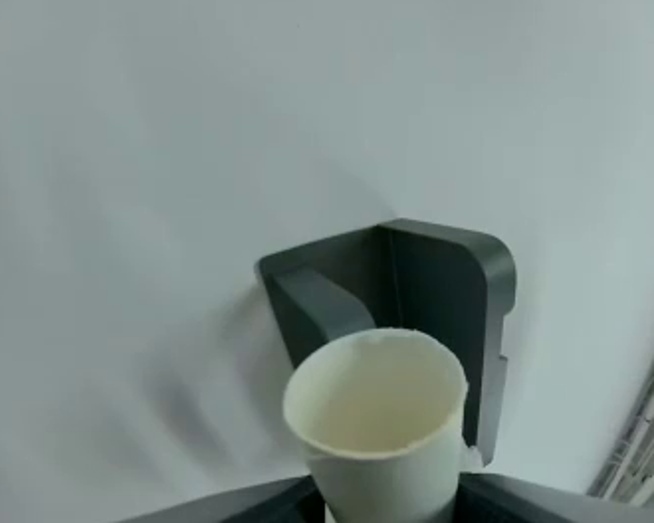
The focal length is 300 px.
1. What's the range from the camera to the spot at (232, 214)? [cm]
17 cm from the camera.
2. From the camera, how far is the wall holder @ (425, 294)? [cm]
It's 17 cm away.
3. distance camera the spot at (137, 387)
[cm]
Roughly 17 cm.
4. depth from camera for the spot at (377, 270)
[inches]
Approximately 8 in.
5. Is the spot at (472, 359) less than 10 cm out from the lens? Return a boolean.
False
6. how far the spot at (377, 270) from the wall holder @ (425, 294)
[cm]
Roughly 4 cm.
